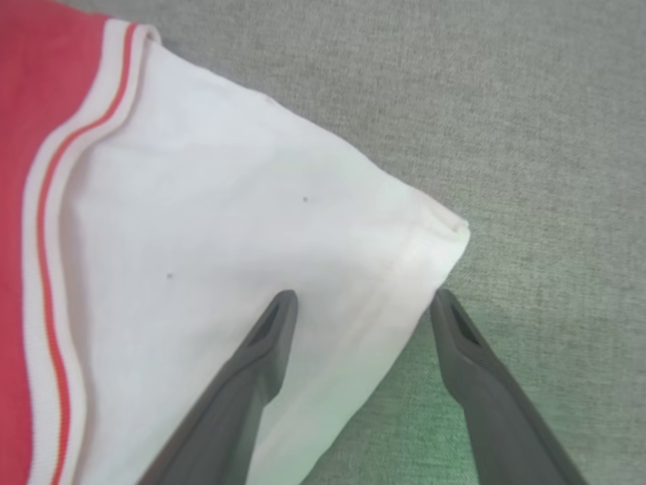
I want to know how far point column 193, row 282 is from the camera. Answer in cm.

10.3 cm

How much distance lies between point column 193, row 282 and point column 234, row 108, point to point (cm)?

5.8 cm

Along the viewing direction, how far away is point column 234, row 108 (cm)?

11.3 cm

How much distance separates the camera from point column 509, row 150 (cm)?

11.8 cm

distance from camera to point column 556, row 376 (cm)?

10.5 cm

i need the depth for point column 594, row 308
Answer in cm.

10.9 cm

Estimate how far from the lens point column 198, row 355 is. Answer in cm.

10.0 cm

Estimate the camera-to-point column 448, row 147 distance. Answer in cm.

11.8 cm

